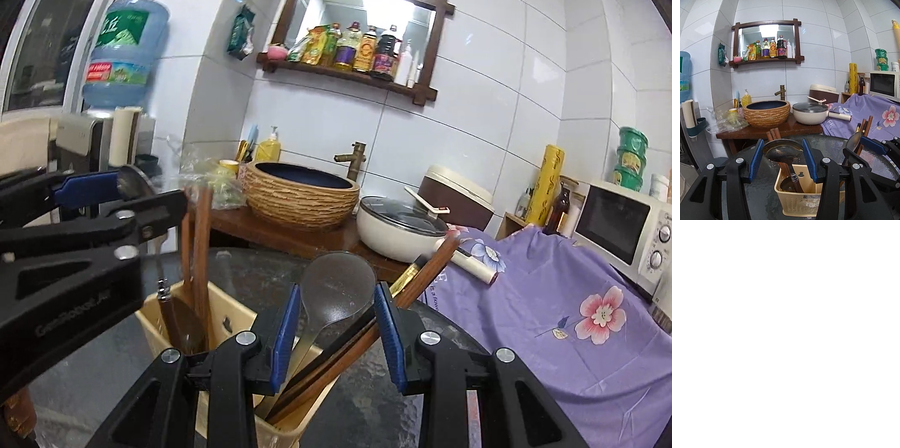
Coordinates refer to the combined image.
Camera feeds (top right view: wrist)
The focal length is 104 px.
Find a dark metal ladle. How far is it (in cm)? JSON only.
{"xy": [782, 151], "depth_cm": 11.6}
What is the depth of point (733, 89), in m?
1.01
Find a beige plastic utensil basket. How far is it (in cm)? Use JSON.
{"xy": [799, 201], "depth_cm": 13.5}
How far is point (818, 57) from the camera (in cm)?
100.1
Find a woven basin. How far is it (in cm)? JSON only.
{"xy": [767, 113], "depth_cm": 67.3}
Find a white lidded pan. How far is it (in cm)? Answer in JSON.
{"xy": [809, 113], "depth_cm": 69.0}
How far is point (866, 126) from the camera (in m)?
0.15
